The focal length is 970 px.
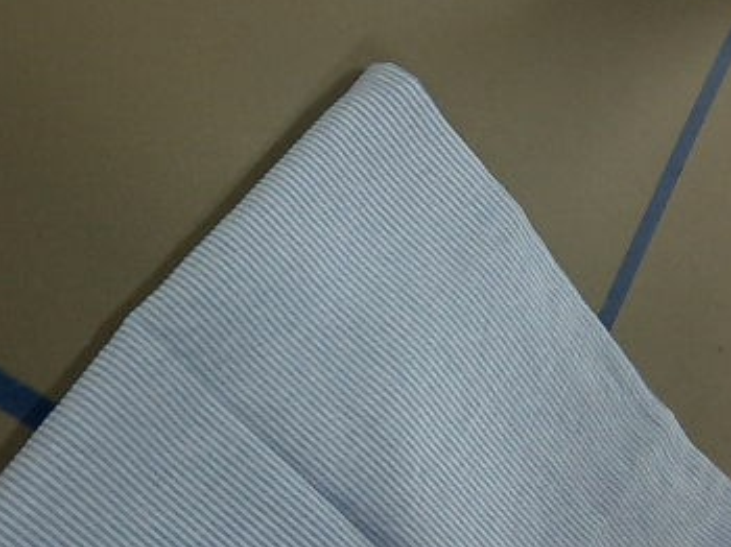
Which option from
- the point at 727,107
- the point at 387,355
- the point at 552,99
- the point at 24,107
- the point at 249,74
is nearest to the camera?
the point at 24,107

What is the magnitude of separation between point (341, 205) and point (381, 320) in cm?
4.6

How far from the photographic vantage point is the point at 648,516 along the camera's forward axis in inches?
17.51

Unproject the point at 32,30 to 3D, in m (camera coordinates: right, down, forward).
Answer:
(-0.104, -0.076, 0.297)

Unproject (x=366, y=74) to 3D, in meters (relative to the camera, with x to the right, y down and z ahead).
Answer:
(0.000, -0.075, 0.363)

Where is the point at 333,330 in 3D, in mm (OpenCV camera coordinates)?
(-12, 21, 354)

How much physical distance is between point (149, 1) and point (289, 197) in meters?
0.082

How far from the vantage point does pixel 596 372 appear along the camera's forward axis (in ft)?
1.405

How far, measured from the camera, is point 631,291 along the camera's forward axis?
0.444 meters

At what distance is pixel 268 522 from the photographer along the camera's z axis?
1.090ft

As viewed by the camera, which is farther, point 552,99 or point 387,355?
point 552,99

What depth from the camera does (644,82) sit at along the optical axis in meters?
0.452

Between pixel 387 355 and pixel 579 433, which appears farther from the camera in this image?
pixel 579 433

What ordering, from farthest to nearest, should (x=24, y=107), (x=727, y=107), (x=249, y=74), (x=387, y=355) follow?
(x=727, y=107)
(x=387, y=355)
(x=249, y=74)
(x=24, y=107)

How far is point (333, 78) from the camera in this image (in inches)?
14.03

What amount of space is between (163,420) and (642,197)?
249 millimetres

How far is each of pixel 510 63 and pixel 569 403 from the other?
146 millimetres

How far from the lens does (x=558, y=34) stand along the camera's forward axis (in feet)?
1.387

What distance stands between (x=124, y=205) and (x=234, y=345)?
61 millimetres

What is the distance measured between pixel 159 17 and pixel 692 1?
276 mm

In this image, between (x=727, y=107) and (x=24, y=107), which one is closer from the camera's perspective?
(x=24, y=107)

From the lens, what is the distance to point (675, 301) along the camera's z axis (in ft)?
1.513

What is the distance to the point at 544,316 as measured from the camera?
0.413m
